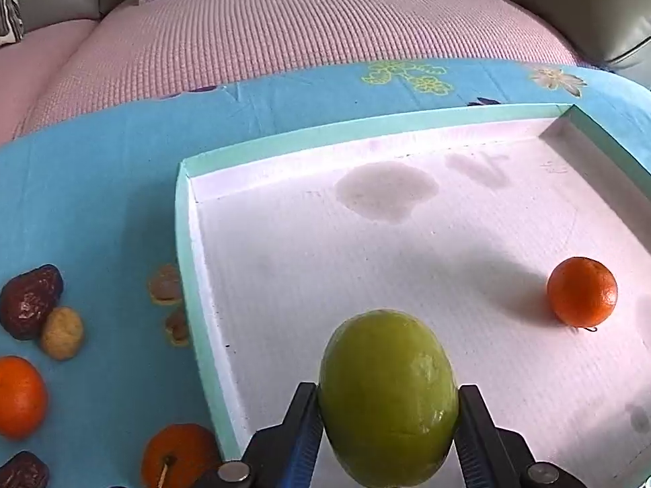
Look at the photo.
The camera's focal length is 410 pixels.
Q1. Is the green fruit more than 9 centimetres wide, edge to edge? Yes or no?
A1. No

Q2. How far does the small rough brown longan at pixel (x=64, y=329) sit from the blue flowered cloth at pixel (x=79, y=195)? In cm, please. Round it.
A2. approx 11 centimetres

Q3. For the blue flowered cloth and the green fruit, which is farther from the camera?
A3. The blue flowered cloth lies farther out.

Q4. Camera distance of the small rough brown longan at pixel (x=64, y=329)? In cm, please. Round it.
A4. Its depth is about 15 centimetres.

